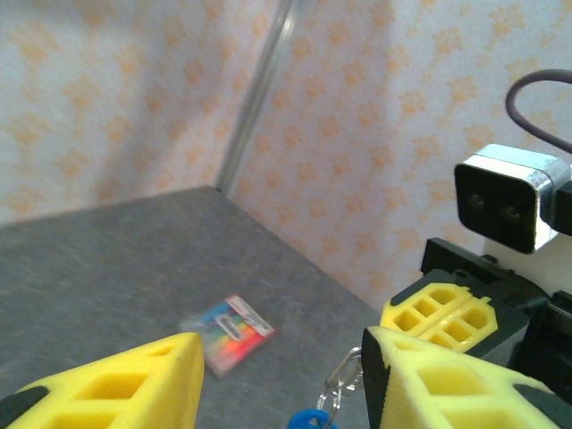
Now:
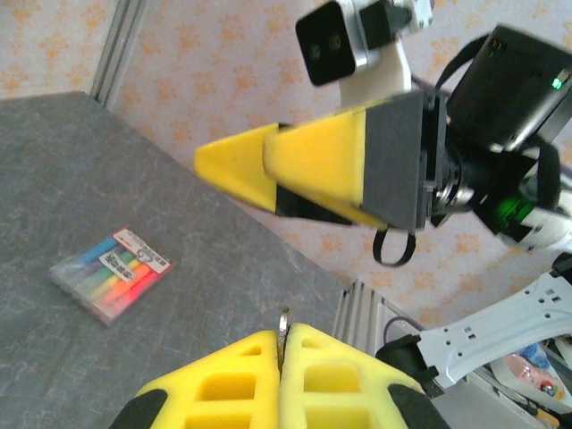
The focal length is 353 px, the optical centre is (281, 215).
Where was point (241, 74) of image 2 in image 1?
[337, 162]
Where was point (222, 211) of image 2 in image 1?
[320, 284]
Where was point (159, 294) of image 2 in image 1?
[262, 356]
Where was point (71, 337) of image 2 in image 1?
hidden
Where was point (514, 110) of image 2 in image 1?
moved
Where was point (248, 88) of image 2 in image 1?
[343, 174]
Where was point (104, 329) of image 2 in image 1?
[216, 381]
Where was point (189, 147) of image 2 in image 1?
[292, 227]
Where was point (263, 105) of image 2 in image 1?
[357, 187]
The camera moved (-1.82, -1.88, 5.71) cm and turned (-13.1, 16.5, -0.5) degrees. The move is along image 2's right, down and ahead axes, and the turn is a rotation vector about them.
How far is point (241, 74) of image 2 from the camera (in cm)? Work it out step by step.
Match in image 1: (337, 162)
Lens distortion: small
With the camera's turn undone = (337, 162) rotated by (13.1, -16.5, 0.5) degrees = (235, 75)
Shift in x = 235 - 241 = -6 px, too small to triangulate
Depth ≈ 71.3 cm
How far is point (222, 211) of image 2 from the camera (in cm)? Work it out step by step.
Match in image 1: (320, 284)
Lens distortion: small
With the camera's turn undone = (320, 284) rotated by (13.1, -16.5, 0.5) degrees = (217, 202)
Shift in y = 202 - 211 = -9 px, too small to triangulate
Depth ≈ 72.0 cm
